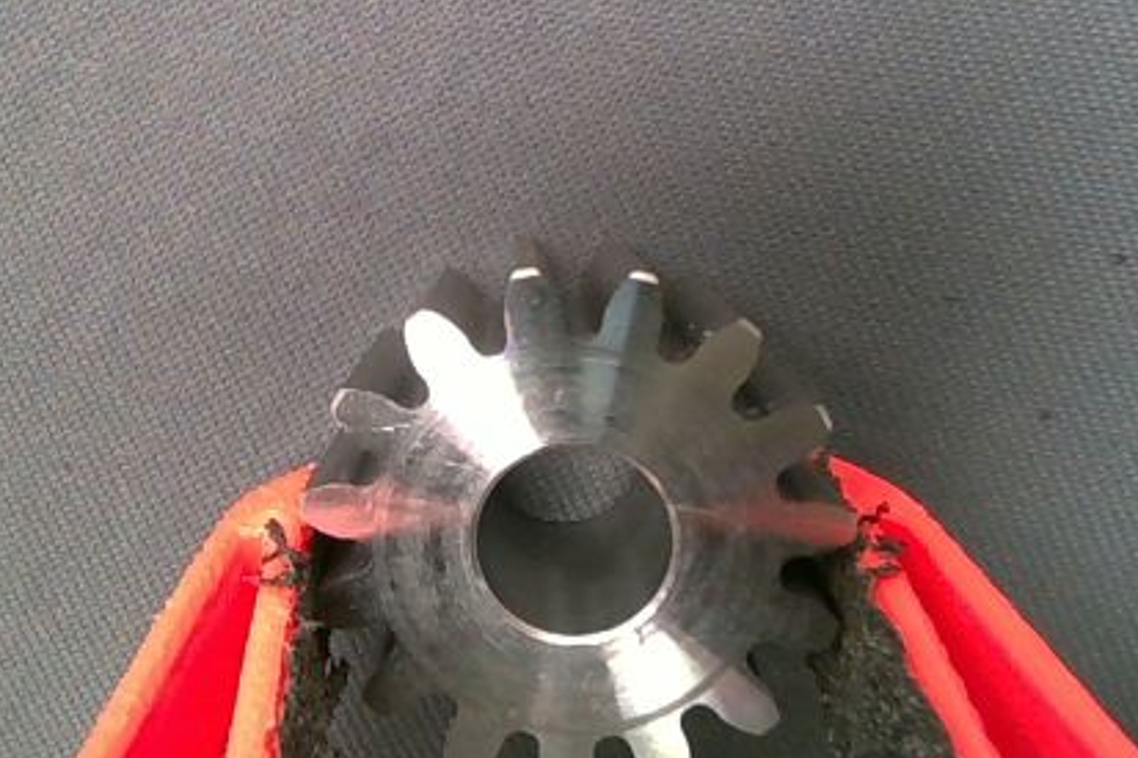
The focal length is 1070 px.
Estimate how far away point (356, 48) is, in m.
0.104
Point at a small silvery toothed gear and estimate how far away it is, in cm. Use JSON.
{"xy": [566, 494], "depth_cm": 9.4}
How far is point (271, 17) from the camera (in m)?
0.104
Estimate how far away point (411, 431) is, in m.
0.079
